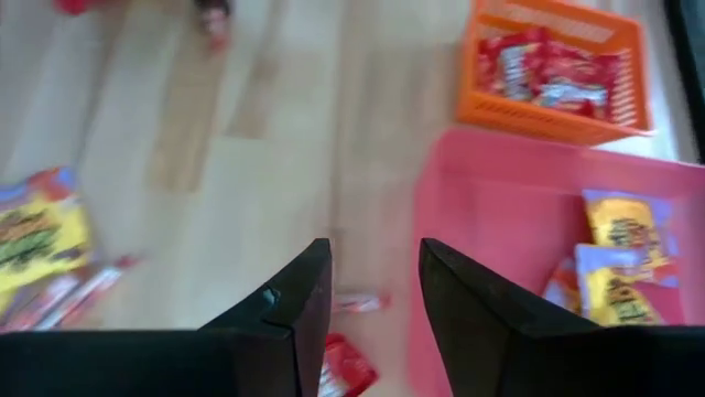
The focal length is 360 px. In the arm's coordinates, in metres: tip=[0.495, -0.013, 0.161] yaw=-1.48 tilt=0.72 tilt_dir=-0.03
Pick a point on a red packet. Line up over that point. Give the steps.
Red packet: pixel (348, 374)
Where the gripper would land: (341, 297)
Error right in the picture ~ 0.005 m
Error up in the picture ~ -0.050 m
Picture right, in the arm's axes = (cos(yaw), sin(yaw)) = (cos(-1.48), sin(-1.48)) = (0.091, -0.996)
Picture up, in the arm's axes = (-sin(yaw), cos(yaw)) = (0.996, 0.091)
Move = error right * picture right + error up * picture up = 0.005 * (0.091, -0.996) + (-0.050) * (0.996, 0.091) = (-0.049, -0.010) m
Goal = tip + move = (0.495, -0.013) + (-0.049, -0.010) = (0.446, -0.023) m
Length of the move = sqrt((-0.049)**2 + (-0.010)**2) = 0.050 m
Lined up to begin with (within 0.02 m)? 0.050 >= 0.02, so no
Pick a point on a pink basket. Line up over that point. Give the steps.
Pink basket: pixel (500, 205)
Where the gripper would land: (341, 297)
Error right in the picture ~ 0.132 m
Error up in the picture ~ 0.076 m
Picture right, in the arm's axes = (cos(yaw), sin(yaw)) = (cos(-1.48), sin(-1.48)) = (0.091, -0.996)
Picture up, in the arm's axes = (-sin(yaw), cos(yaw)) = (0.996, 0.091)
Move = error right * picture right + error up * picture up = 0.132 * (0.091, -0.996) + 0.076 * (0.996, 0.091) = (0.088, -0.125) m
Goal = tip + move = (0.495, -0.013) + (0.088, -0.125) = (0.583, -0.138) m
Length of the move = sqrt(0.088**2 + (-0.125)**2) = 0.153 m
Lined up to begin with (within 0.02 m)? 0.153 >= 0.02, so no
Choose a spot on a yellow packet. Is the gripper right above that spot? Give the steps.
Yellow packet: pixel (45, 235)
Where the gripper would land: (341, 297)
Error right in the picture ~ -0.195 m
Error up in the picture ~ 0.034 m
Picture right, in the arm's axes = (cos(yaw), sin(yaw)) = (cos(-1.48), sin(-1.48)) = (0.091, -0.996)
Picture up, in the arm's axes = (-sin(yaw), cos(yaw)) = (0.996, 0.091)
Move = error right * picture right + error up * picture up = -0.195 * (0.091, -0.996) + 0.034 * (0.996, 0.091) = (0.016, 0.197) m
Goal = tip + move = (0.495, -0.013) + (0.016, 0.197) = (0.511, 0.184) m
Length of the move = sqrt(0.016**2 + 0.197**2) = 0.198 m
Lined up (within 0.02 m)? 0.198 >= 0.02, so no
